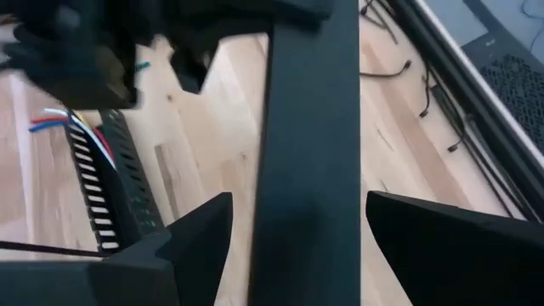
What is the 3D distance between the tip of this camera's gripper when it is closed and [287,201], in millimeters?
7

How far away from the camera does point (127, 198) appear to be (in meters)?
0.299

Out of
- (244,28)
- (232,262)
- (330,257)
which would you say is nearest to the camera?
(330,257)

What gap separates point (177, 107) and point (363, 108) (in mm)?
237

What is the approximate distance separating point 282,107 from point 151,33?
84 mm

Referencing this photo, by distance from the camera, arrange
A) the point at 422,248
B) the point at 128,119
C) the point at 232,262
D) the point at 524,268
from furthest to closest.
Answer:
the point at 128,119
the point at 232,262
the point at 422,248
the point at 524,268

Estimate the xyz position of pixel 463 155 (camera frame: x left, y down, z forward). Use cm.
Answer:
(-21.1, 0.1, 30.3)

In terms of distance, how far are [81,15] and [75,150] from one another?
25.8 centimetres

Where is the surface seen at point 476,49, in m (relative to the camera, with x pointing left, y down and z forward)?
(-0.464, -0.239, 0.621)

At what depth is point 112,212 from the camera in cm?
32.0

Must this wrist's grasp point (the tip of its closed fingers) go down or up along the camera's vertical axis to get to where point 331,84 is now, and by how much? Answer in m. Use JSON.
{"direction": "up", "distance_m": 0.054}

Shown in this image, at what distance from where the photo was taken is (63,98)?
0.427ft

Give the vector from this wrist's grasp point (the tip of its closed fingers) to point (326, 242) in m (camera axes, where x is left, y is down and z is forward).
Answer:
(-0.011, 0.017, 0.003)

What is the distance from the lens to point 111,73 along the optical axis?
0.421 ft

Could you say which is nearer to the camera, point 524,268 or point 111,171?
point 524,268

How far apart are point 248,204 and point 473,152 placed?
256mm

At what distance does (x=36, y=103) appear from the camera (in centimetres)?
38.9

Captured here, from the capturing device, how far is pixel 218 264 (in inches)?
3.47

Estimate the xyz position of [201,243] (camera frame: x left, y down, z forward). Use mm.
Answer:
(19, 24, 73)

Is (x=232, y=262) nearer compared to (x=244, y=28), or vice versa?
(x=244, y=28)

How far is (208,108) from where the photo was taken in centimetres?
35.6

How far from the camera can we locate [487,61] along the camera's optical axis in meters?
0.610

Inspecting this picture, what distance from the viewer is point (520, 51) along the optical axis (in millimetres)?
608

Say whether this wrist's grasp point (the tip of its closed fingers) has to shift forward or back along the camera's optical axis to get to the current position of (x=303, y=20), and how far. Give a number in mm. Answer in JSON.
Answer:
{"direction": "forward", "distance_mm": 36}

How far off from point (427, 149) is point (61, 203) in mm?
446

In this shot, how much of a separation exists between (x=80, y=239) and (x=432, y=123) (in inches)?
17.19

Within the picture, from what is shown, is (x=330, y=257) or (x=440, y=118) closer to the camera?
(x=330, y=257)
